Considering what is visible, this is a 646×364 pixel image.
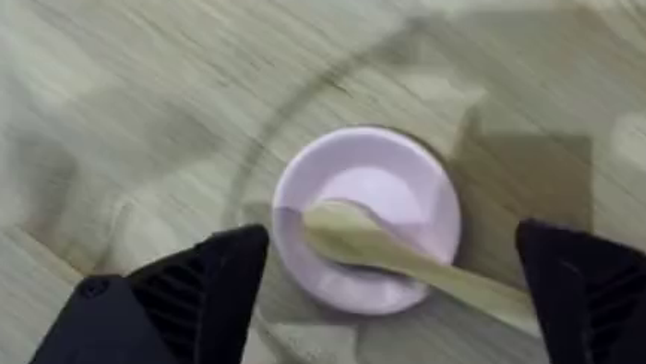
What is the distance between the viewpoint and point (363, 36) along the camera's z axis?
8.82 inches

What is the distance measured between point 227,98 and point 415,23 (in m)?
0.09

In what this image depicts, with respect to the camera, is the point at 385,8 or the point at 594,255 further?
the point at 385,8

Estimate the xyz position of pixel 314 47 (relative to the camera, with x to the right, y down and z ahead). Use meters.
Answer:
(-0.003, -0.056, 0.230)

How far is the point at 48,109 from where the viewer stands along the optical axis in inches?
10.49

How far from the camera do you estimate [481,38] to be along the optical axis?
8.35 inches

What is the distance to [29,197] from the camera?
27.7cm

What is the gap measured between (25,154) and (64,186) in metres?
0.02

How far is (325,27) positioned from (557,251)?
0.13m

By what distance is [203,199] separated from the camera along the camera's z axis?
0.25 metres

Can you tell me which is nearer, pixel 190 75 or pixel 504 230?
pixel 504 230

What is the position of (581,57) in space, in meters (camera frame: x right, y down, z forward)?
(0.100, -0.049, 0.203)

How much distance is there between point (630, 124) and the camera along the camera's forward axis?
0.663 ft

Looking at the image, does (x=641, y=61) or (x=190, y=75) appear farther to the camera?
(x=190, y=75)

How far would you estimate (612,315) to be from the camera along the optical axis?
129 mm

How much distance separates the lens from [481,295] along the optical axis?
0.21 m

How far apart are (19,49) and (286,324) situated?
0.17 meters
